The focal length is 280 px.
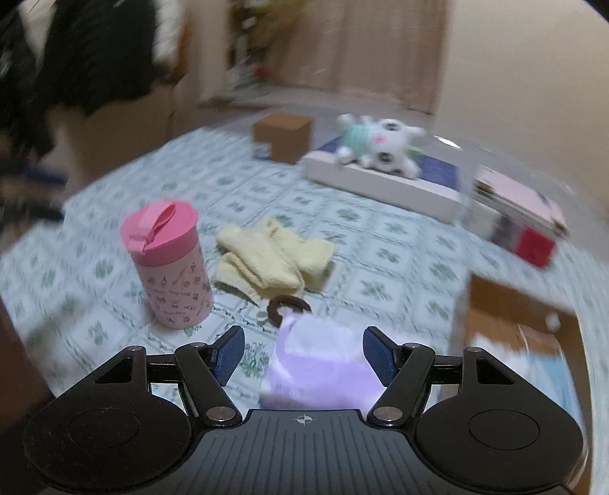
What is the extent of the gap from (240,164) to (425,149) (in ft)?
2.218

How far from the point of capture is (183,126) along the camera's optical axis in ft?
5.361

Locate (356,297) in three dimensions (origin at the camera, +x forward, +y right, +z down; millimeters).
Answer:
(390, 73, 47)

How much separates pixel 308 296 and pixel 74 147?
1.460 m

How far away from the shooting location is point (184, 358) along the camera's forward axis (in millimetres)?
82

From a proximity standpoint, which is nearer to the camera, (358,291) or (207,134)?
(358,291)

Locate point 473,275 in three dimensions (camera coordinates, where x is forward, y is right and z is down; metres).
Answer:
(0.341, 0.233, 0.017)

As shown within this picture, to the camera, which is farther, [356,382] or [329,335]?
[329,335]

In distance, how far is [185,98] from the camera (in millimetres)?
1525

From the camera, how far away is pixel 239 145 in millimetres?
806

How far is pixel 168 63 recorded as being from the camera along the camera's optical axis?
3.023ft

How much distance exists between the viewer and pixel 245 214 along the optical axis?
0.523 m

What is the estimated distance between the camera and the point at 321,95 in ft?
5.832

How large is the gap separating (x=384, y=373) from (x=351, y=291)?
303 millimetres

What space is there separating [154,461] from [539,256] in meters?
0.675

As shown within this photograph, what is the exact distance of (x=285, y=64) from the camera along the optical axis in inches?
75.85

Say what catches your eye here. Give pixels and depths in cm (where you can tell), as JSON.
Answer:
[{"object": "brown ring", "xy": [287, 301]}, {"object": "purple tissue box", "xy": [324, 365], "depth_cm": 23.2}]

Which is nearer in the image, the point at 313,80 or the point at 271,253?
the point at 271,253
